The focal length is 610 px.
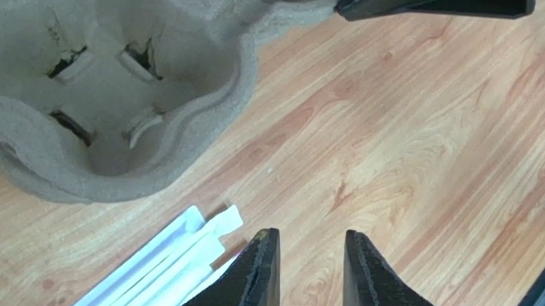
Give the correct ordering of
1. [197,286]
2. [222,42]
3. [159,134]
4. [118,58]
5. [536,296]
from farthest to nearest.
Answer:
[536,296] → [197,286] → [118,58] → [222,42] → [159,134]

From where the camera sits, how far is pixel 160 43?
272mm

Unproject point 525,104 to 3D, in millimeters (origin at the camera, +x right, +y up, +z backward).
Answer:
(232, 44, -541)

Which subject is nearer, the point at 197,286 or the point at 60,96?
the point at 60,96

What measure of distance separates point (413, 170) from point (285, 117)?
0.408 ft

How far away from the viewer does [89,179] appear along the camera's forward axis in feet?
0.72

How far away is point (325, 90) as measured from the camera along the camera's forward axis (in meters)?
0.41

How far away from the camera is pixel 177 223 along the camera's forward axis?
352mm

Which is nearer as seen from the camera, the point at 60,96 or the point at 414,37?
the point at 60,96

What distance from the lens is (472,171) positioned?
1.635ft

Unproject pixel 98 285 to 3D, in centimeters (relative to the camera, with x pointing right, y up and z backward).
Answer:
(-9.2, -7.0, -32.6)

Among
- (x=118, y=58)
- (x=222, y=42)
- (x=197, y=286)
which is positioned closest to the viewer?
(x=222, y=42)

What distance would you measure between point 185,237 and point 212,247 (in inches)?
0.71

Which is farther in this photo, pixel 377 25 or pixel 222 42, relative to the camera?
pixel 377 25

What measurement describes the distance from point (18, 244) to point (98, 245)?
4.0 cm

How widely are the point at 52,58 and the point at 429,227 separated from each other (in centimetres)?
31.2

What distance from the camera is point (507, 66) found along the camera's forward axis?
1.732ft

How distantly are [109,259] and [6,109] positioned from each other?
0.14 metres

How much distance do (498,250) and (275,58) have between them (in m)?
0.27

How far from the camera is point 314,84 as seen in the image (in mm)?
409

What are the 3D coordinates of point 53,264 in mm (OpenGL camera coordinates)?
(-111, -57, -315)

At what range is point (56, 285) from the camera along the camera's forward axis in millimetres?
316

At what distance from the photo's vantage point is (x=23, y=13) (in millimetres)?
244
